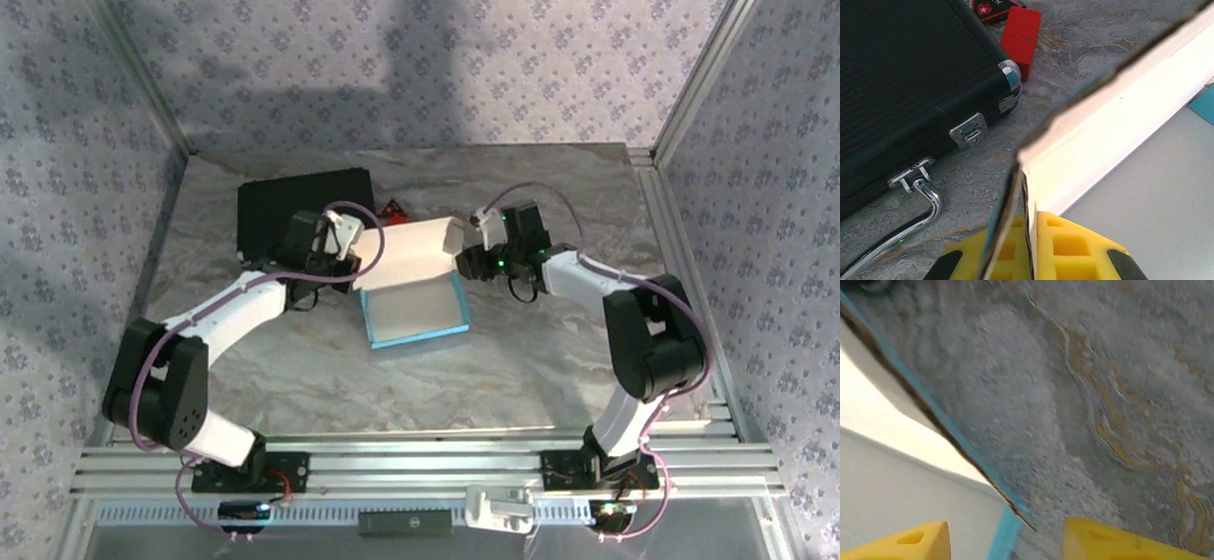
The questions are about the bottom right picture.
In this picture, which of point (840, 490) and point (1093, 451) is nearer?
point (1093, 451)

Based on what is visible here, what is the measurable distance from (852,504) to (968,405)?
0.091 m

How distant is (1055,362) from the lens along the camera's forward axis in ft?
0.617

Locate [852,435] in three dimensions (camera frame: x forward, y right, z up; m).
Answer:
(0.210, -0.110, -0.010)

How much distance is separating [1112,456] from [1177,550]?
9.3 cm

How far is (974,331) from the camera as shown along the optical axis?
20.7 centimetres

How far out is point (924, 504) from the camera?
0.186m

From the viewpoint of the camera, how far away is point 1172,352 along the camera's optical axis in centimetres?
17.3

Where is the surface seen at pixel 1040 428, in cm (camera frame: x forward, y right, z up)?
(18.0, 0.7, -0.4)

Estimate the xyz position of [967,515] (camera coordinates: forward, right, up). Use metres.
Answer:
(0.178, -0.031, -0.049)

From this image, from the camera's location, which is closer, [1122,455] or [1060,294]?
[1122,455]

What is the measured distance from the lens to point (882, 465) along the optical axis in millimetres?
199

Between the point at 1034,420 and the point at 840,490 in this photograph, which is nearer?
the point at 1034,420

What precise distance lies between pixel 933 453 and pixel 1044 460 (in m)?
0.064

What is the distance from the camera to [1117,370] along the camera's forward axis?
0.583 ft

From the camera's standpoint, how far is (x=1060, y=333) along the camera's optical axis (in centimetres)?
19.1

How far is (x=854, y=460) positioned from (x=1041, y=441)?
0.117m

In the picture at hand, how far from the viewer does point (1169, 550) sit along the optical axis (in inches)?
2.94

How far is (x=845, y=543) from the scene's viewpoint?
7.51 inches

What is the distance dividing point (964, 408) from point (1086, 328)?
0.081 meters

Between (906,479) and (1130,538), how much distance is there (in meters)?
0.145
